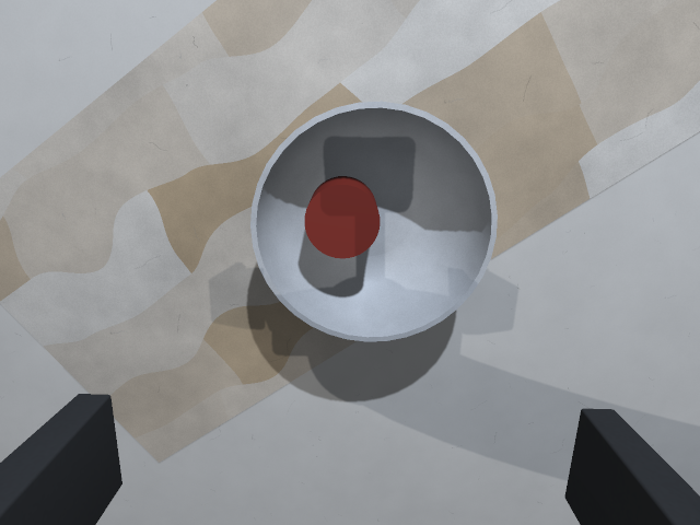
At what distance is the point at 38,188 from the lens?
0.283 meters

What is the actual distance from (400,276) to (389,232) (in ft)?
0.092

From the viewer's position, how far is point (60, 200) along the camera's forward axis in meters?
0.285

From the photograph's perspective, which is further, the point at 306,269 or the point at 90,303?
the point at 90,303

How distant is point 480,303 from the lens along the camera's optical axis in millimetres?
307

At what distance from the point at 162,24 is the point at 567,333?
1.022 ft

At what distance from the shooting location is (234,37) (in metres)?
0.257

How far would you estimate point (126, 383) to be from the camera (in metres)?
0.325

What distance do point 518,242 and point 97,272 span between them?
0.269 meters

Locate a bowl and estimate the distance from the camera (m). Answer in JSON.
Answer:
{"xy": [416, 218], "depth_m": 0.285}

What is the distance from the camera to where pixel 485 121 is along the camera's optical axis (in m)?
0.271

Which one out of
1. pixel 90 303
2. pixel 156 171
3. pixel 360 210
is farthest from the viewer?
pixel 90 303

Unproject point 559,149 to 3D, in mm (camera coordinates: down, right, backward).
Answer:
(-67, 124, -276)

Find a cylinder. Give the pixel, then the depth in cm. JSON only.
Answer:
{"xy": [342, 218], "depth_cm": 24.8}

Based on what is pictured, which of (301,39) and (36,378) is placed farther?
(36,378)

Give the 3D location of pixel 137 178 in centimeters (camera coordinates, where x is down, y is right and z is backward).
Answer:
(-5.0, -12.8, -28.1)

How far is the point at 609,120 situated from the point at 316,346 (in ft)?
0.744

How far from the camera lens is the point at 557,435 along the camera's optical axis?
0.340 metres

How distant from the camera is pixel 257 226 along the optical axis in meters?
0.248
